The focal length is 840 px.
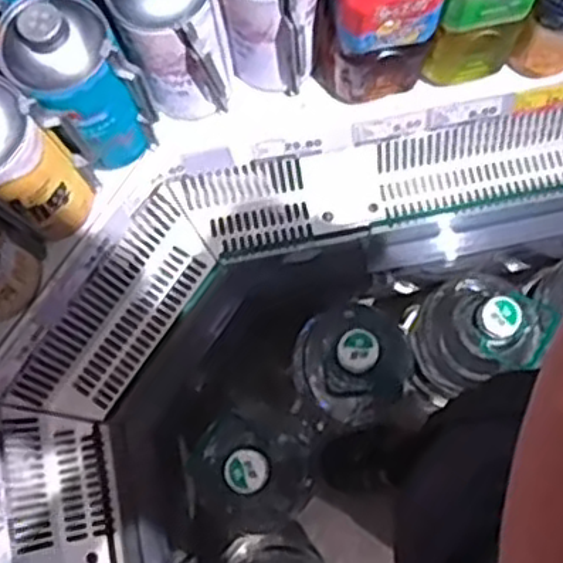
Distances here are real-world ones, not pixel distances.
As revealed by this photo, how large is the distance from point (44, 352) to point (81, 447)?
0.129 metres

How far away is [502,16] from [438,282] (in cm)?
44.6

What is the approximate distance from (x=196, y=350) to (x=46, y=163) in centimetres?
52.4

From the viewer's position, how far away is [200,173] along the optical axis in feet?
3.353

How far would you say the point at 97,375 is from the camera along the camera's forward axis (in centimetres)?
105.0

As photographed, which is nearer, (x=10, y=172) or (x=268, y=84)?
(x=10, y=172)

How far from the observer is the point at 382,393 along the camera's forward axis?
1138 millimetres

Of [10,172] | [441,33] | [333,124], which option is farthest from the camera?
[333,124]

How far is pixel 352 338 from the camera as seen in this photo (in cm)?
99.4

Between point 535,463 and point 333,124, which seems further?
point 333,124

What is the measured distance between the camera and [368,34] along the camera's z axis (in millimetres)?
835

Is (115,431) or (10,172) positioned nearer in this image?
(10,172)

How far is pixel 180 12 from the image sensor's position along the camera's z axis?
2.609 ft

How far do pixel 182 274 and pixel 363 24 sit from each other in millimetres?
407

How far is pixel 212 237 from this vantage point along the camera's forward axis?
3.536ft

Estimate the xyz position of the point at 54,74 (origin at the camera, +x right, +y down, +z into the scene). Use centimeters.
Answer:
(-21.0, -19.3, 78.9)

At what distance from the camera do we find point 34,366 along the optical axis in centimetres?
100.3

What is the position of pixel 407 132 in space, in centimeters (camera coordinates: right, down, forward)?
(15.4, -18.2, 100.7)

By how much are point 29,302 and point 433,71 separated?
541 mm

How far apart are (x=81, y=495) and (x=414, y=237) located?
512mm

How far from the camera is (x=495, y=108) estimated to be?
39.58 inches

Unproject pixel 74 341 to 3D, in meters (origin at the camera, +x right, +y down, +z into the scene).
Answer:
(-0.244, 0.070, 1.017)

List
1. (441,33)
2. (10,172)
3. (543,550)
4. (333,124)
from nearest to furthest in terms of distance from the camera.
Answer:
(543,550), (10,172), (441,33), (333,124)
